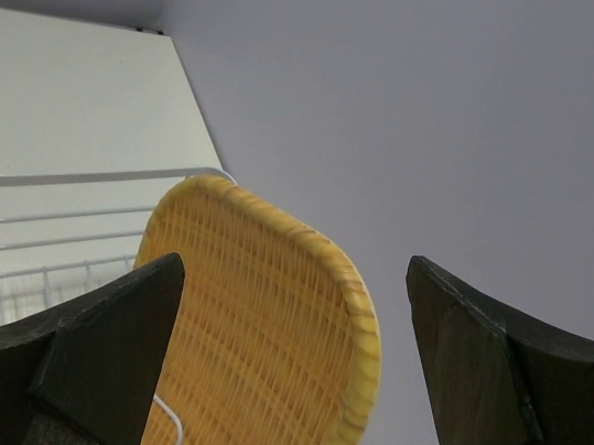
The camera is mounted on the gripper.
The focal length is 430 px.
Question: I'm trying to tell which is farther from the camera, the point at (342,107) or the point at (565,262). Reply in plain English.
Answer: The farther one is the point at (342,107).

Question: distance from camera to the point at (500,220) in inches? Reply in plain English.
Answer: The point at (500,220) sits about 9.3 inches away.

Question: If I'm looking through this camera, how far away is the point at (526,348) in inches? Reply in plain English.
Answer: 2.8 inches from the camera.

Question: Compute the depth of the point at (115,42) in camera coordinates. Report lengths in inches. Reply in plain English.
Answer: Somewhere near 20.4 inches.

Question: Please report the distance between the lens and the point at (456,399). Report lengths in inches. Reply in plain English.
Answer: Estimated at 3.8 inches.

